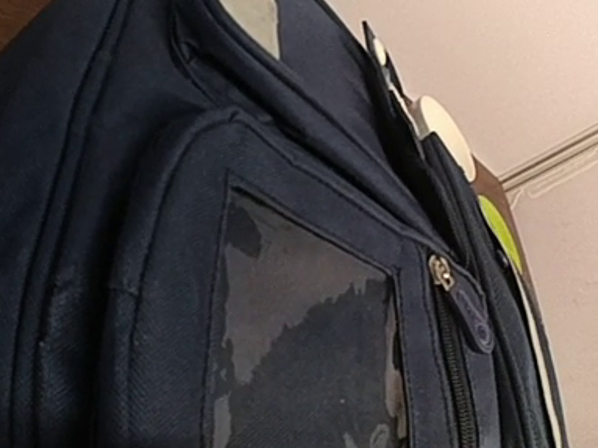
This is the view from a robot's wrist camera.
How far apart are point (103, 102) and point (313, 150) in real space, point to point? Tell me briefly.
Straight-line distance, point (103, 102) to point (313, 150): 7.3 centimeters.
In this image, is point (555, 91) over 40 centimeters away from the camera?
yes
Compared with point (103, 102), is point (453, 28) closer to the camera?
no
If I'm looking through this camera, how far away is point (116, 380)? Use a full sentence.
Relative to the camera, point (116, 380) sits at a depth of 9.9 centimeters.
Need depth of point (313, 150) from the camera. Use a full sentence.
Relative to the camera, point (313, 150) sits at a depth of 17.9 centimeters.
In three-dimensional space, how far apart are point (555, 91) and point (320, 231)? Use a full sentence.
The Euclidean distance from point (555, 91) to point (320, 231) measures 83.7 centimeters.
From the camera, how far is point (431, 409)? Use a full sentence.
From the viewpoint of this photo, point (431, 409) is 18.2 centimeters away.
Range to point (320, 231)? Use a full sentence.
Point (320, 231) sits 16.9 centimeters from the camera.
